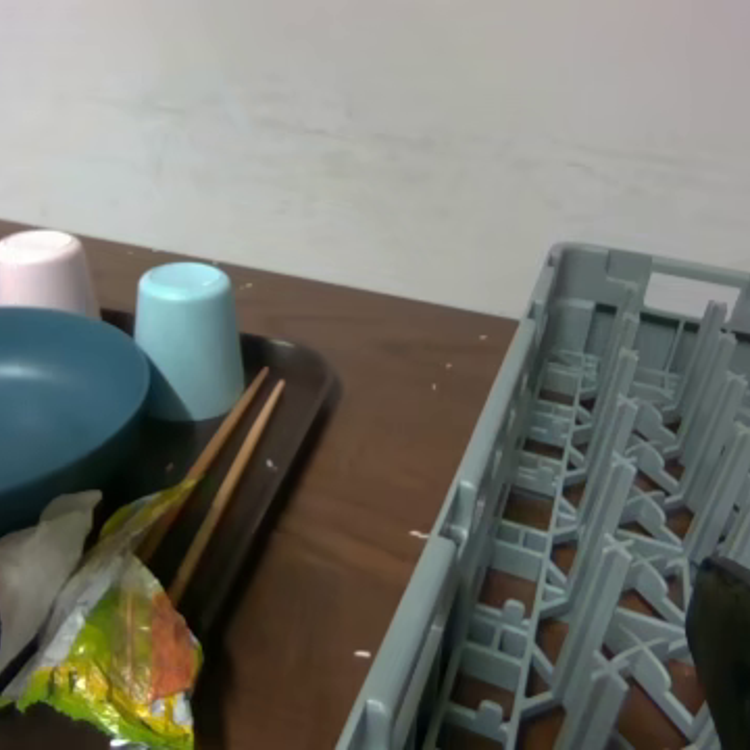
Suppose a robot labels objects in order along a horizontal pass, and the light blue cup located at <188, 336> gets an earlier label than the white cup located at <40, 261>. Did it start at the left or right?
right

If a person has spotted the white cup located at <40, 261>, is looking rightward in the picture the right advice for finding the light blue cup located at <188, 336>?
yes

